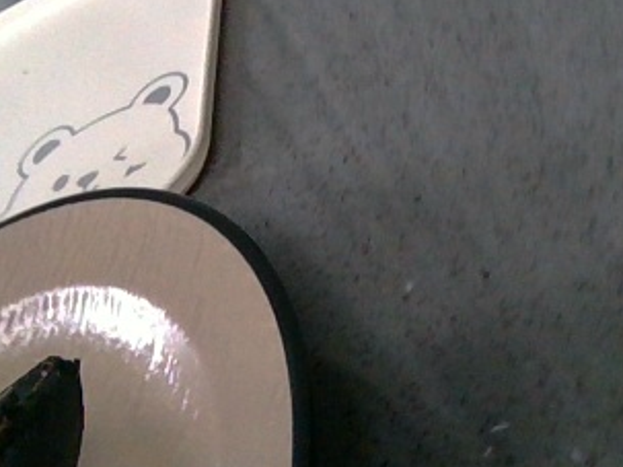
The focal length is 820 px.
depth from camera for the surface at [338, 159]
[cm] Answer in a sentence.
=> The photo places the surface at [338, 159] at a depth of 32.3cm.
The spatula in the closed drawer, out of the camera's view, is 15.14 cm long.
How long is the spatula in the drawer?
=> The spatula is 15.14 cm long.
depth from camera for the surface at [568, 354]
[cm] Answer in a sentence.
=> The surface at [568, 354] has a depth from the camera of 21.9cm.
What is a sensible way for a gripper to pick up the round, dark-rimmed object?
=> Grip it gently by the rim
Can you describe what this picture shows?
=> A shiny, round, dark-rimmed object sits in front of a pale, flat item with a cartoon bear drawn on it, on a speckled dark grey surface.
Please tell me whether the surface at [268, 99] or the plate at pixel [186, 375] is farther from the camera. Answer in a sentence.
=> Of the surface at [268, 99] and the plate at pixel [186, 375], the camera is farther from the surface at [268, 99].
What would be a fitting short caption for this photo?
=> Cartoon bear peeking over a round rim
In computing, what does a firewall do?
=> A firewall monitors network traffic and blocks connections that break its security rules.
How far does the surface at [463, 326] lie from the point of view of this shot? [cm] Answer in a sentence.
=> The range from the camera to the surface at [463, 326] is 24.1cm.
